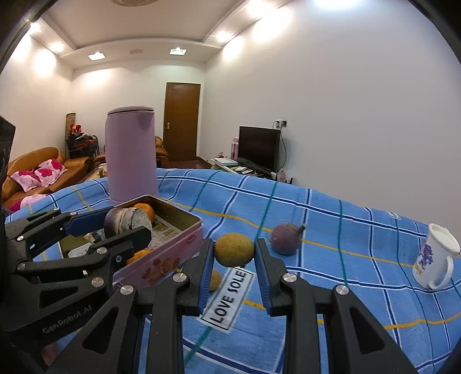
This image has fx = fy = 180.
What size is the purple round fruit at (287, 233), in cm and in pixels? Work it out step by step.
Real span ≈ 5.1 cm
Endpoints: (284, 255), (289, 222)
Apparent span = √((289 - 284)² + (255 - 222)²) = 33 px
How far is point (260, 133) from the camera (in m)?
1.869
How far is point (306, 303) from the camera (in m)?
0.058
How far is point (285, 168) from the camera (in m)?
1.785
